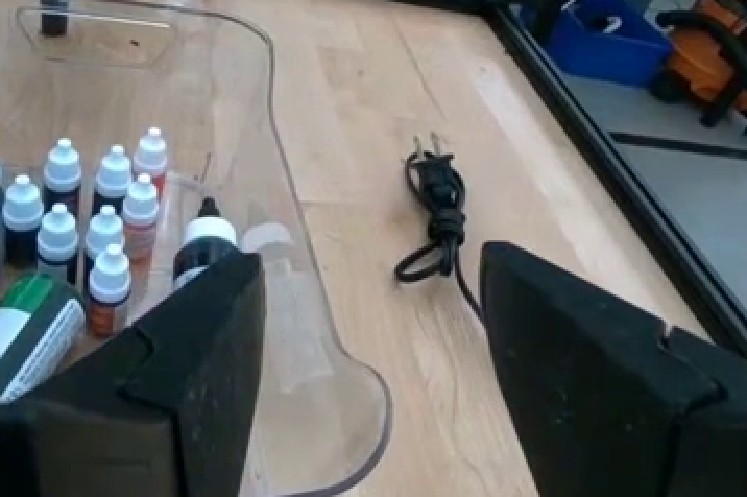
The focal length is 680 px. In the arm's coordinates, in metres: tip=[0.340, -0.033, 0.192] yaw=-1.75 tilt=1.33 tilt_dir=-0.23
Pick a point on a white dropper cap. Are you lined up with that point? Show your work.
White dropper cap: at (21, 209)
Spot straight below the gripper: below the image
Offset right in the image ≈ -0.111 m
Offset up in the image ≈ 0.157 m
Image right, in the arm's axes = (cos(yaw), sin(yaw)) = (cos(-1.75), sin(-1.75)) = (-0.178, -0.984)
Image up, in the arm's axes = (-sin(yaw), cos(yaw)) = (0.984, -0.178)
Move = offset right * image right + offset up * image up = -0.111 * (-0.178, -0.984) + 0.157 * (0.984, -0.178) = (0.174, 0.081) m
Target = tip + move = (0.340, -0.033) + (0.174, 0.081) = (0.514, 0.048) m
Length of the move = sqrt(0.174^2 + 0.081^2) = 0.192 m
Lined up (within 0.02 m)? 0.192 >= 0.02, so no
